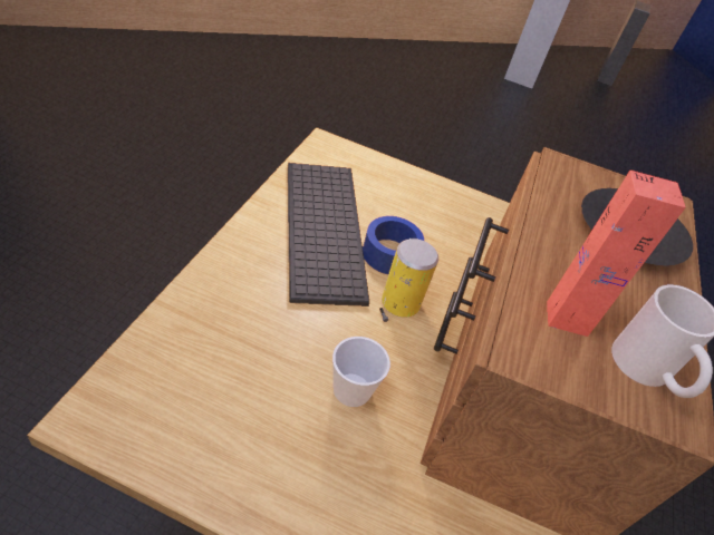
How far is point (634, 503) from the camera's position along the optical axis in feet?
2.12

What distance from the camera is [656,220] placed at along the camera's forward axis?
525mm

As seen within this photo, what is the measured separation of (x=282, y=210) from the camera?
1.08 meters

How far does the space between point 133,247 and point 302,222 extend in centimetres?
95.6

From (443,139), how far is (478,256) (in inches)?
73.31

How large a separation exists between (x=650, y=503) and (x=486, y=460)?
17.9 cm

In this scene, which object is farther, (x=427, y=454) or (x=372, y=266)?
(x=372, y=266)

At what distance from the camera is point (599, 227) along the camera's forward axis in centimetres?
57.4

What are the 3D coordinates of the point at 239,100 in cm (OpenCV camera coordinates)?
(-50.0, -70.8, 246.0)

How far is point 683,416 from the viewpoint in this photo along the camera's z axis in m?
0.59

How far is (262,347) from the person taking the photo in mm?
860

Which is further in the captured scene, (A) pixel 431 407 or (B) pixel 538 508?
(A) pixel 431 407

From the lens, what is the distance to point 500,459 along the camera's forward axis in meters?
0.68

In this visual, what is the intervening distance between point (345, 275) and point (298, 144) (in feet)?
4.79

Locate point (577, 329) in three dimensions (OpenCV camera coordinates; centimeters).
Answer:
(24.4, 6.8, 64.1)

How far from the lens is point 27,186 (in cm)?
189.1

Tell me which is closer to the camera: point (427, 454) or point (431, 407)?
point (427, 454)
